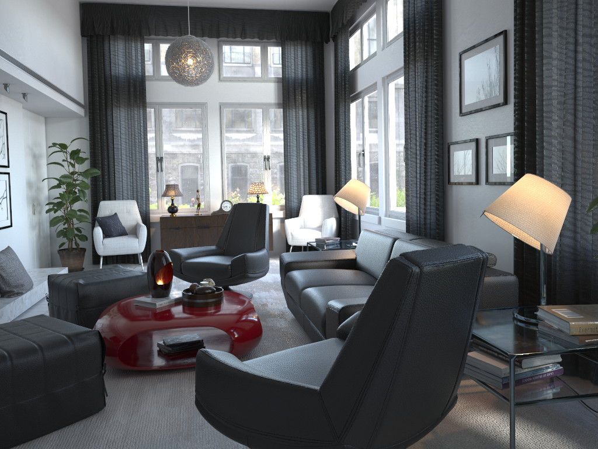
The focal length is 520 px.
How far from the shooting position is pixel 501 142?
3311 mm

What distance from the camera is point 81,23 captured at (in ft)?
21.5

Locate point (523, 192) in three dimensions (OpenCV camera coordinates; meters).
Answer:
(0.91, -0.05, 2.11)

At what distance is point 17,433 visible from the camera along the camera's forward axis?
202 cm

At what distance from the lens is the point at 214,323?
277 centimetres

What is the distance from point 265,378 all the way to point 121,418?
1.05 metres

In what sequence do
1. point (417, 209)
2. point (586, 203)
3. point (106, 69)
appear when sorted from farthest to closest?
point (106, 69) → point (417, 209) → point (586, 203)

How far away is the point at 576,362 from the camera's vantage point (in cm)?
213

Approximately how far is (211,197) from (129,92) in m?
1.69

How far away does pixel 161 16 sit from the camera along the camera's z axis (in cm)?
659

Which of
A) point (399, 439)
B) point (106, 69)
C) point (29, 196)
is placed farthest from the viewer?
point (106, 69)

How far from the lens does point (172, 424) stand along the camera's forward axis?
2.17 metres

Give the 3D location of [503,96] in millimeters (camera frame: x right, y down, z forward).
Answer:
(1295, -682, 3283)

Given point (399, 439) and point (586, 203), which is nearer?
point (399, 439)

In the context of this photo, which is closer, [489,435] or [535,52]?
[489,435]

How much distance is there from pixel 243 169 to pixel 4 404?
5.22 metres

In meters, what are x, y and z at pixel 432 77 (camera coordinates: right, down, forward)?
(1.07, -1.01, 4.15)

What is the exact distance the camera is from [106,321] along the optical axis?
2816mm

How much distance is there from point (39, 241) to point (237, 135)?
2780mm

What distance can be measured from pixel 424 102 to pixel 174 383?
289cm

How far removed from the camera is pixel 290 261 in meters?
3.97

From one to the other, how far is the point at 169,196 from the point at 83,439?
14.7 feet

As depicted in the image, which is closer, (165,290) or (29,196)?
(165,290)
